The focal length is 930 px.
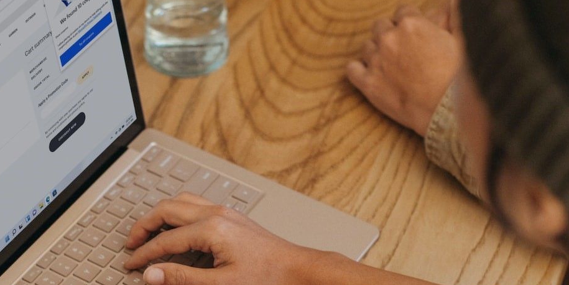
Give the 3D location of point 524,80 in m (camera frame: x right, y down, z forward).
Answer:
(0.12, -0.03, 0.46)

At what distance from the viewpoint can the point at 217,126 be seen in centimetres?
109

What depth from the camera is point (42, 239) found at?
3.04 feet

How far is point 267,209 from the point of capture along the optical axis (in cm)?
99

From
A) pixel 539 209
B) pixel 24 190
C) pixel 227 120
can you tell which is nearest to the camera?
pixel 539 209

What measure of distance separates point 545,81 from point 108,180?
2.04 feet

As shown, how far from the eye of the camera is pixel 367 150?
108 centimetres

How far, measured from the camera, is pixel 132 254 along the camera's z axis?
0.92m

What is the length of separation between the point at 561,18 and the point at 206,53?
0.75m

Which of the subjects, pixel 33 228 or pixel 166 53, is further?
pixel 166 53

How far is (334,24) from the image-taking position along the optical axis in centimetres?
124

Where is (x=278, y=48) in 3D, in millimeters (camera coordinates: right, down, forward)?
(-7, -122, 1203)

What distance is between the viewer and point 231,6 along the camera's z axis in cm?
126

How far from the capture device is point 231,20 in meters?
1.24

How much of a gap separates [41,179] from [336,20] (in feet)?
1.65

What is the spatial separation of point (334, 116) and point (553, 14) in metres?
0.67

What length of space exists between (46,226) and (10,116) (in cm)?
15

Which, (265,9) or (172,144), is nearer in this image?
(172,144)

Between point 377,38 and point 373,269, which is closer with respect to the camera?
point 373,269

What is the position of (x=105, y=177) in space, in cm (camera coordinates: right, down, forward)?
(-19, 4, 99)

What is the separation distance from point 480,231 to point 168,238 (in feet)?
1.10

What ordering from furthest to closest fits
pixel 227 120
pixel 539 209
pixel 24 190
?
pixel 227 120, pixel 24 190, pixel 539 209

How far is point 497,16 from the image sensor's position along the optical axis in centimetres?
47
